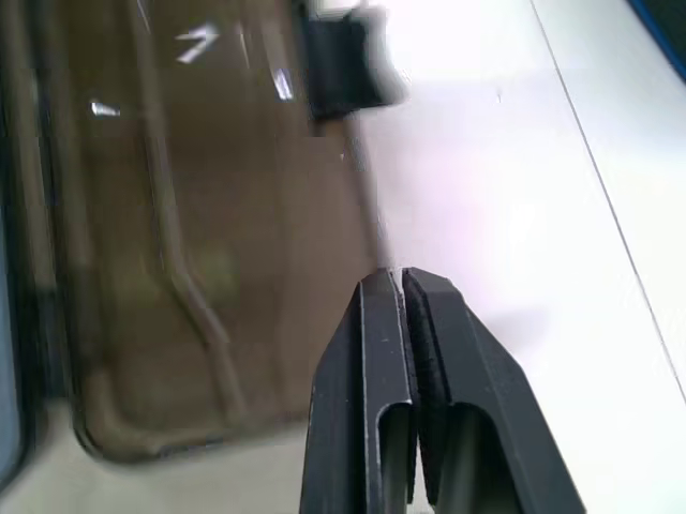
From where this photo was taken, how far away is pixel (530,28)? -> 24.0 cm
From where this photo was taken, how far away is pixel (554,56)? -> 24.3 cm
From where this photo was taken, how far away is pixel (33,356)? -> 10.1 cm
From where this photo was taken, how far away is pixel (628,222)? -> 23.0 cm
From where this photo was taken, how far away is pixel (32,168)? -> 11.0 cm
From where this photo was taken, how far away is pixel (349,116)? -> 13.1 cm
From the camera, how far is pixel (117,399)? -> 10.3 cm
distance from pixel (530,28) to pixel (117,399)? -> 27.2 cm
